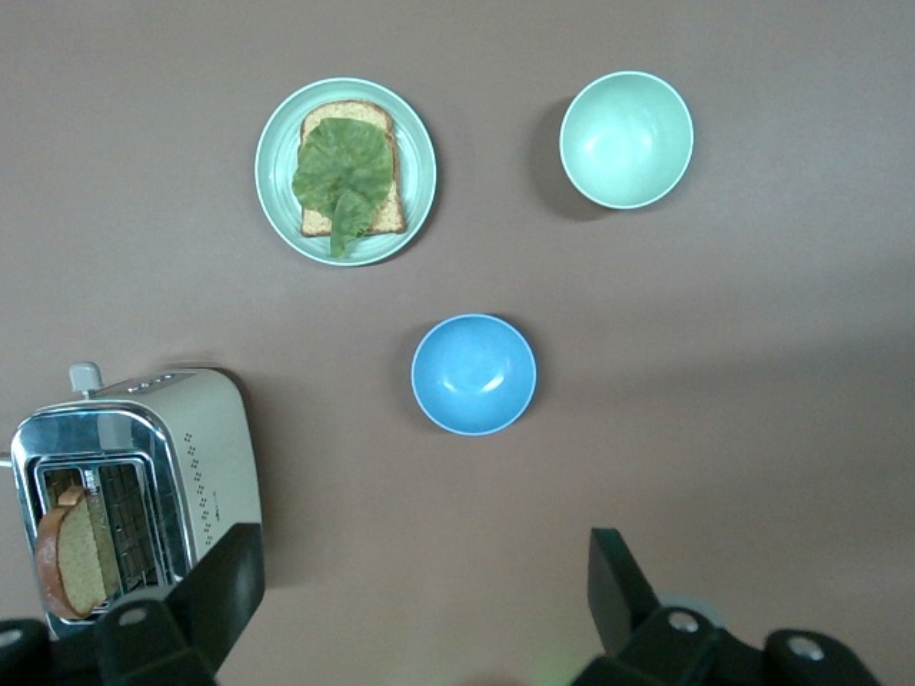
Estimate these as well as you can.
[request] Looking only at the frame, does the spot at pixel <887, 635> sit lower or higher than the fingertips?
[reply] lower
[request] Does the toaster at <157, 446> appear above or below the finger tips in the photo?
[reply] above
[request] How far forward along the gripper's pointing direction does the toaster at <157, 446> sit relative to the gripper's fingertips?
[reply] 13.0in
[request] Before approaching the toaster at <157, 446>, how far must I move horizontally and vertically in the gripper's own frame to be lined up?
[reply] left by 10.5in, down by 2.2in
